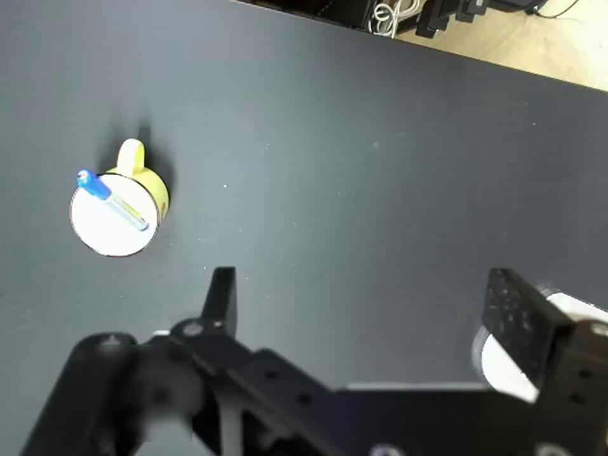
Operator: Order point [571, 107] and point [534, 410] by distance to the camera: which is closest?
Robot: Point [534, 410].
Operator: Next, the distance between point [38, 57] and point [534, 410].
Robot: 60.0 cm.
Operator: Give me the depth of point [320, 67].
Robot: 54.9 cm.
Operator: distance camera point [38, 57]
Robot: 51.8 cm.
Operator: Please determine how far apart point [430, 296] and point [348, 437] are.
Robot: 60.9 cm.
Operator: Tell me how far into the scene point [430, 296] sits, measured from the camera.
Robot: 65.5 cm.
